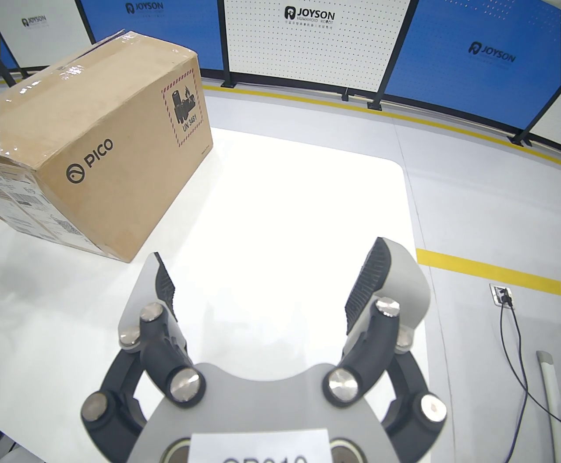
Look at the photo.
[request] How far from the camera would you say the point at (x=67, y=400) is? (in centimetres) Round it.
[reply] The estimated depth of the point at (x=67, y=400) from the camera is 21 cm.
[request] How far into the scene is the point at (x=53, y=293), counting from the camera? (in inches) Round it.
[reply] The depth of the point at (x=53, y=293) is 11 in.
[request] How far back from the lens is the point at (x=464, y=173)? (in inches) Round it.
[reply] From the lens, the point at (x=464, y=173) is about 58 in away.
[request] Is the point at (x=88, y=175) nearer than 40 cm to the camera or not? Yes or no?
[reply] yes
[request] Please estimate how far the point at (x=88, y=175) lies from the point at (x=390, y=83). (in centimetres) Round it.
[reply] The direct distance between the point at (x=88, y=175) and the point at (x=390, y=83) works out to 252 cm.
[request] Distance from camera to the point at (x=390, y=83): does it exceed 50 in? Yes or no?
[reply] yes
